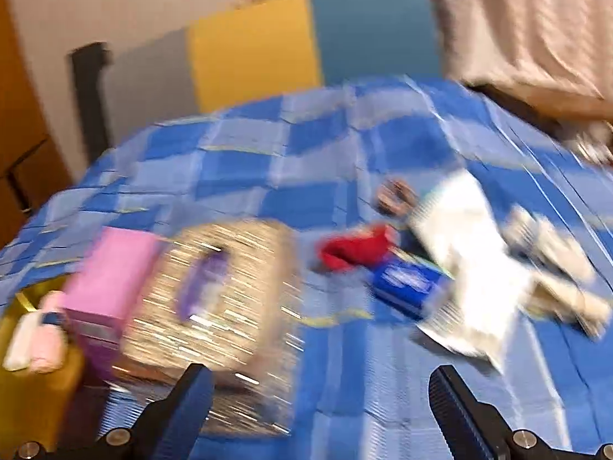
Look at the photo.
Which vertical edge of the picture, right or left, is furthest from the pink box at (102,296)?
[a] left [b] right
[b]
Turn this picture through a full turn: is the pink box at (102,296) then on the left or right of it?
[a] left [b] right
[a]
